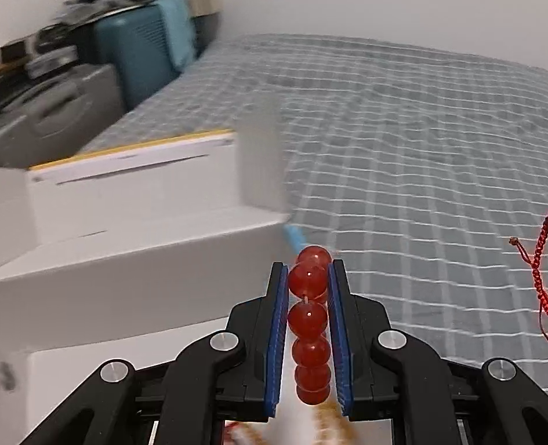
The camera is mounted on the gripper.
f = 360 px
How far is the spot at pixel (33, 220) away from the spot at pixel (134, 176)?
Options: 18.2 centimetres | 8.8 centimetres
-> 18.2 centimetres
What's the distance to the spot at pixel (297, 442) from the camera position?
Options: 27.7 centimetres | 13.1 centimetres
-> 27.7 centimetres
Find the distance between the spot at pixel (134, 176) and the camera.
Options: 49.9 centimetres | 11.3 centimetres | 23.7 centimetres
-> 49.9 centimetres
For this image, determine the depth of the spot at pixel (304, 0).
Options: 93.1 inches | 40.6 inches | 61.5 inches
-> 40.6 inches
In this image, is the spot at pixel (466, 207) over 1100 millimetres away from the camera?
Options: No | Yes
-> No
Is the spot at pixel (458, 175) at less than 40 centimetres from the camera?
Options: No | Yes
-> No
